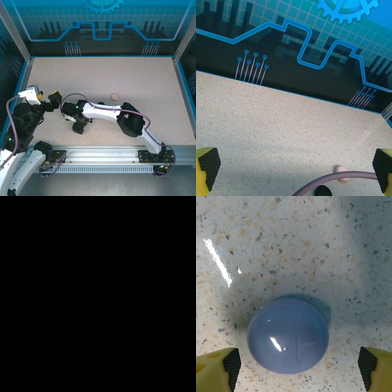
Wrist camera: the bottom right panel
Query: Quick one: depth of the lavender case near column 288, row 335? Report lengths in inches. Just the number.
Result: 3.5
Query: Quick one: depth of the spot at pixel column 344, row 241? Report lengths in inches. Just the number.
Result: 3.5
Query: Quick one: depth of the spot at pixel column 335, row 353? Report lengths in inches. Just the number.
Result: 4.5
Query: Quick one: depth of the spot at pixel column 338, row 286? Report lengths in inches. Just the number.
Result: 3.9
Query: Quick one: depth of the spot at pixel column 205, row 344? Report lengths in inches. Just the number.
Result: 4.3
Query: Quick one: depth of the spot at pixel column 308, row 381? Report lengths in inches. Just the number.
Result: 4.8
